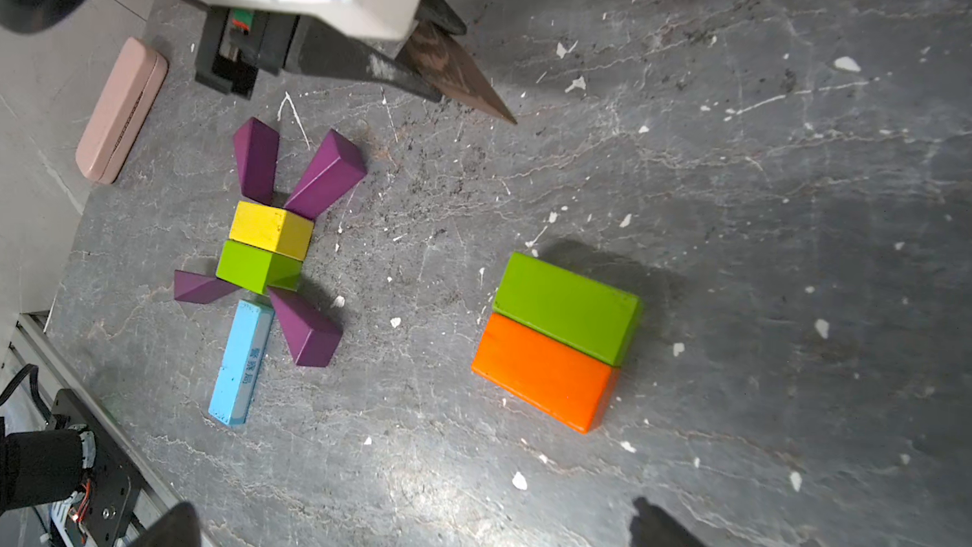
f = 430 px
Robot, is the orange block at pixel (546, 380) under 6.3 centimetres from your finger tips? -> no
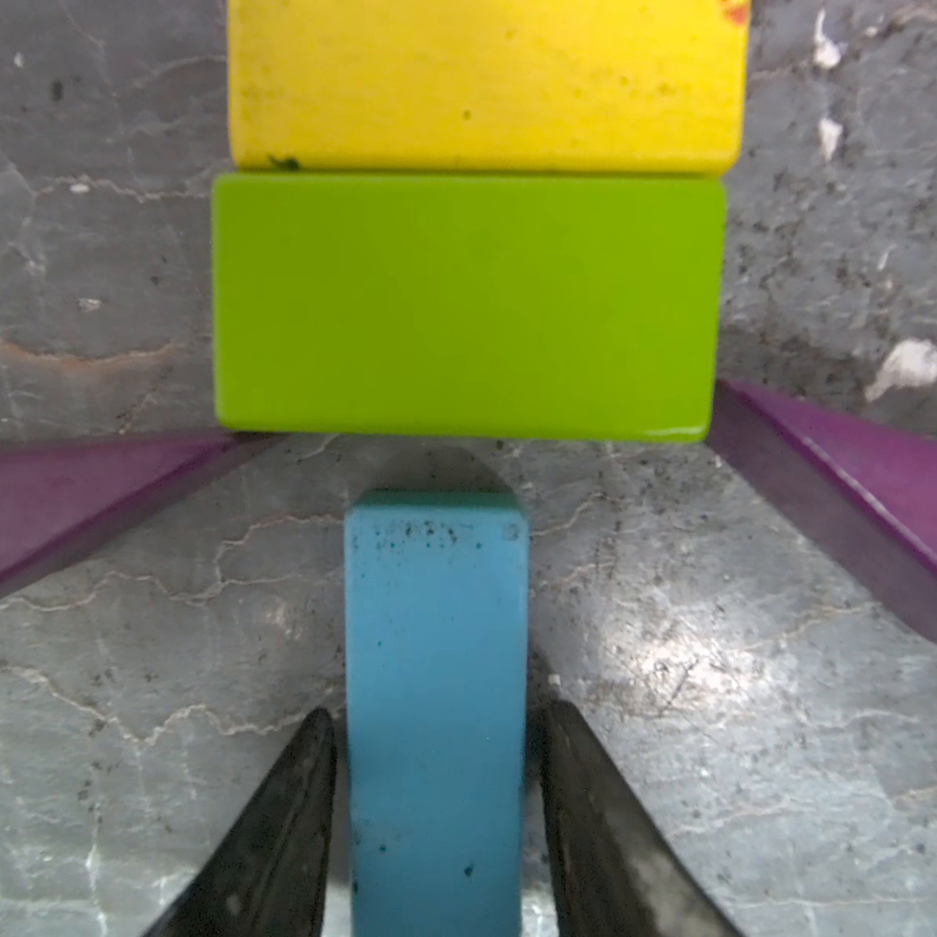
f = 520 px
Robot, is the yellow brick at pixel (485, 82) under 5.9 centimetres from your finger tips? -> no
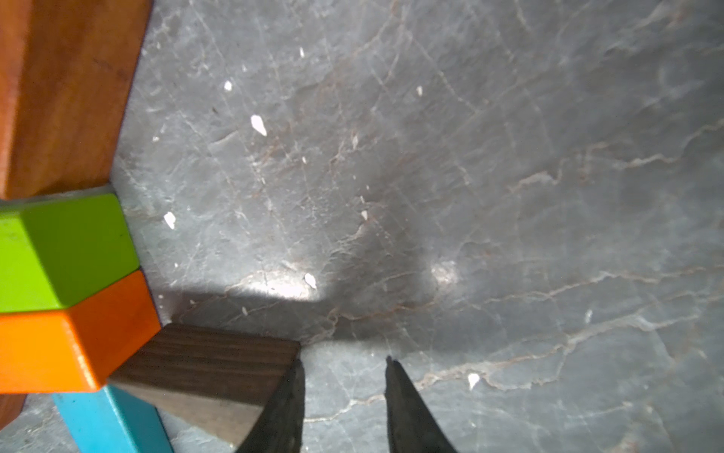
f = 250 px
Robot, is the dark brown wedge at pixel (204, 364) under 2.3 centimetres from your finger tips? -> no
